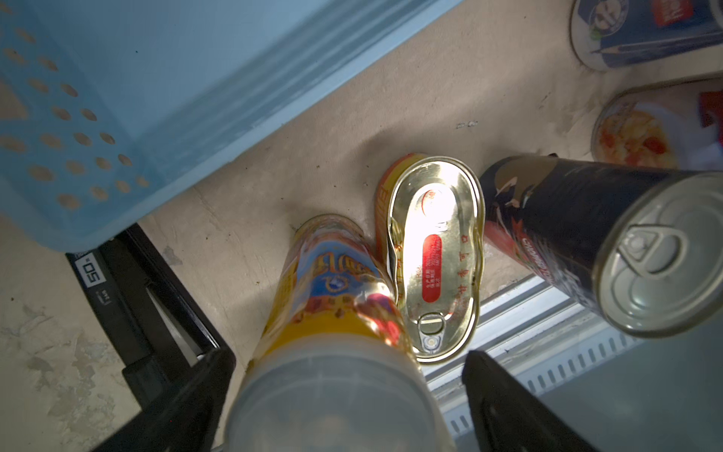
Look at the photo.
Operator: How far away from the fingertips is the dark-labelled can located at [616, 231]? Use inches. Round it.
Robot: about 5 inches
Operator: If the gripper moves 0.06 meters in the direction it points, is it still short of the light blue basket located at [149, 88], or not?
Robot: yes
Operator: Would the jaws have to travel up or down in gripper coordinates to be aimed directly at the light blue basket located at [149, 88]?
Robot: up
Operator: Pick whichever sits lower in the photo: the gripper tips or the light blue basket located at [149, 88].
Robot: the gripper tips
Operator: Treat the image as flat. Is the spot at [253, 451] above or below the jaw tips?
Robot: below
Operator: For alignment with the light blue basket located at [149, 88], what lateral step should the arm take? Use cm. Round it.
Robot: left 13 centimeters
